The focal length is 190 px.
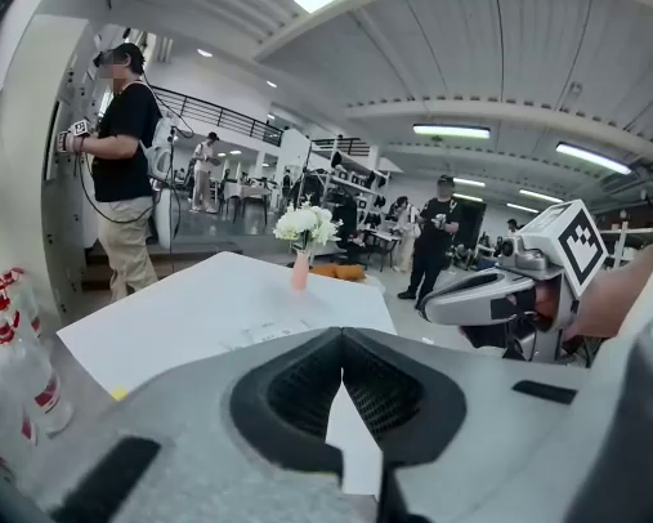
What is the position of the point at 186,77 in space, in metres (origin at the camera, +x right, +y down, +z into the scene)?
(-4.598, -5.530, 3.720)

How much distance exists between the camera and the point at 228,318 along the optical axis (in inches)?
18.12

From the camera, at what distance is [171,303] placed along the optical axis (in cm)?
43.7

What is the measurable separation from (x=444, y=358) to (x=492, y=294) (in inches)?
4.71

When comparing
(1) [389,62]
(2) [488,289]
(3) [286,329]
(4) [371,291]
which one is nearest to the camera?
(2) [488,289]

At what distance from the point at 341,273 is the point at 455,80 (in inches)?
108.34

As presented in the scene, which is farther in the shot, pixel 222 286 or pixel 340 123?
pixel 340 123

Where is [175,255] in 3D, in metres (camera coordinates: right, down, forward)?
(-1.628, -0.016, 1.834)

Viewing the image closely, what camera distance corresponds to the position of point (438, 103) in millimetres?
1977

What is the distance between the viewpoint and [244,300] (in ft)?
1.80

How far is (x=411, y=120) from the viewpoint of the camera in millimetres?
2703

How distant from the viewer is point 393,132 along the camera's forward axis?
3448mm

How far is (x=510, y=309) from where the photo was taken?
0.425 ft

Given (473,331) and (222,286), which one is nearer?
(473,331)

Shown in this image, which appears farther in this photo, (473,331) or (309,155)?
(309,155)

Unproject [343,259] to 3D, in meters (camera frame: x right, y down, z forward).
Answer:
(0.303, -0.031, 3.528)

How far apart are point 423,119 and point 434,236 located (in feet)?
7.50

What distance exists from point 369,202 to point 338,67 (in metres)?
2.59

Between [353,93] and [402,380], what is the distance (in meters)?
3.69

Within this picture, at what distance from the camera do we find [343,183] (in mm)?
3200

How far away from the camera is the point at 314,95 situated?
2.53 m

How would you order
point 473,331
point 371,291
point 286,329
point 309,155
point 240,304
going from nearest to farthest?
point 473,331, point 286,329, point 240,304, point 371,291, point 309,155

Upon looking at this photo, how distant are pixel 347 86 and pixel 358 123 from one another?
1165 mm
